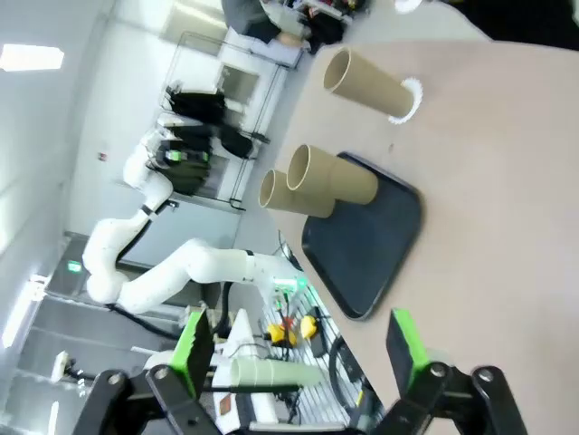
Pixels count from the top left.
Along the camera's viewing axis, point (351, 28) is 2.68 m out.
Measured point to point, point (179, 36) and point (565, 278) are 4.30 m apart.
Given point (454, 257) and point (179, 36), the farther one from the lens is point (179, 36).
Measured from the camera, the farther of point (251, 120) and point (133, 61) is point (251, 120).
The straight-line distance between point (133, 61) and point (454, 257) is 4.21 m.
